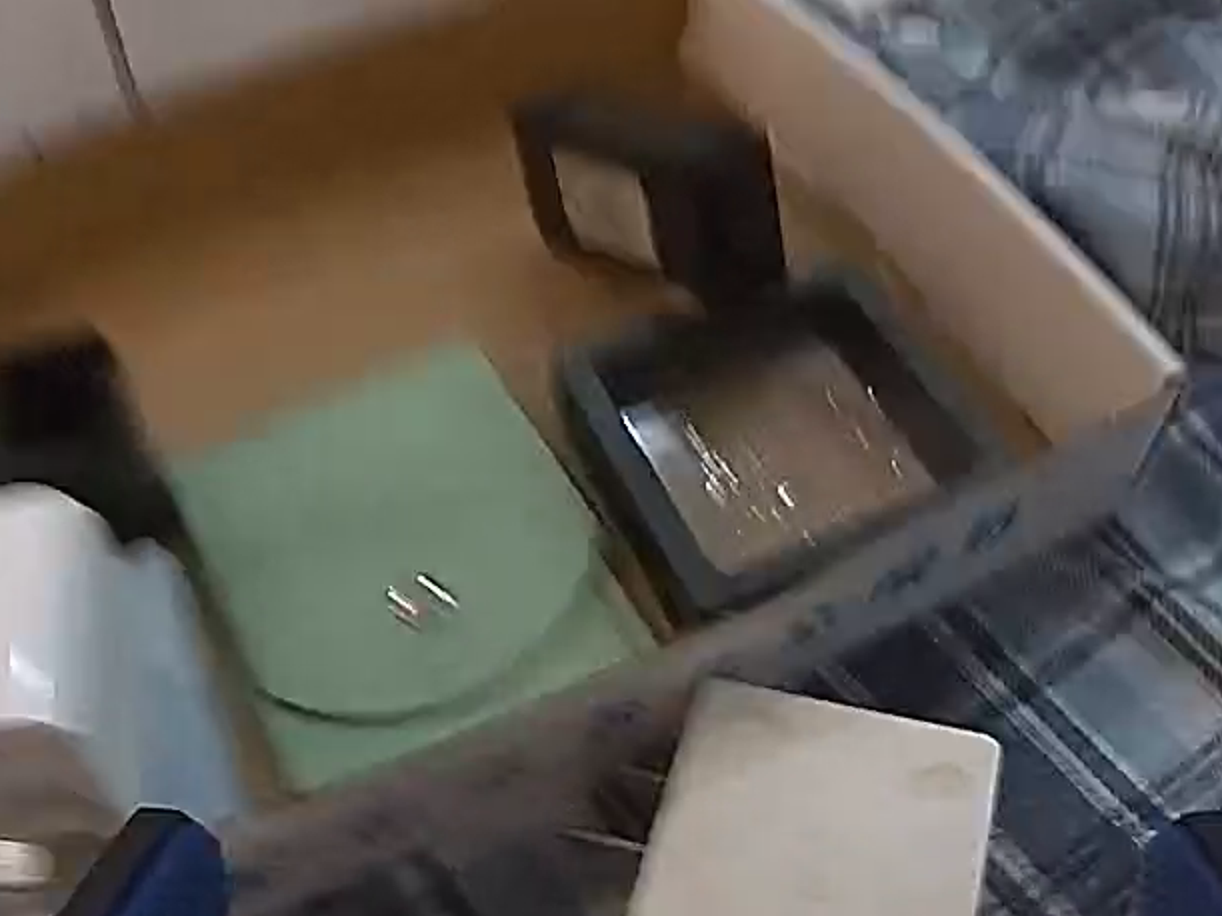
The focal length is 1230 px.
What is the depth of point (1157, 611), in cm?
22.1
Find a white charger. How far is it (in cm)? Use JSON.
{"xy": [3, 621], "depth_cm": 14.8}
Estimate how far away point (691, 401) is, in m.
0.251
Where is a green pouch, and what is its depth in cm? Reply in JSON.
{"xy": [393, 557], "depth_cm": 22.6}
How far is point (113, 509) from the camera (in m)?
0.212
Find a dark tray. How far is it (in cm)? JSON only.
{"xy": [769, 439], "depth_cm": 24.5}
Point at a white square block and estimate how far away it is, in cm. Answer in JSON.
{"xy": [817, 871], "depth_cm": 17.2}
